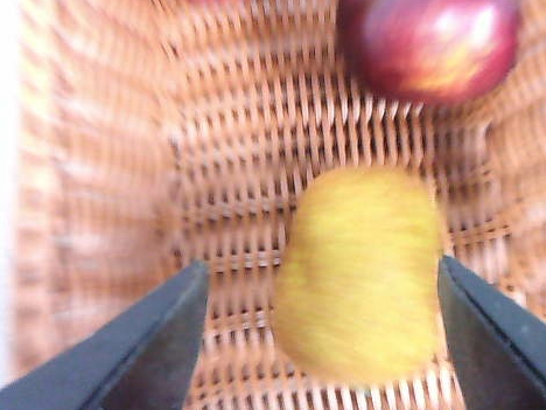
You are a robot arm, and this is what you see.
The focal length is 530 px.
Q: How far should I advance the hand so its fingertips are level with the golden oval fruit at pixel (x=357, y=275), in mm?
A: 33mm
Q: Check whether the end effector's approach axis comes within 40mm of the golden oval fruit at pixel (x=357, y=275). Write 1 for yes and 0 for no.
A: 1
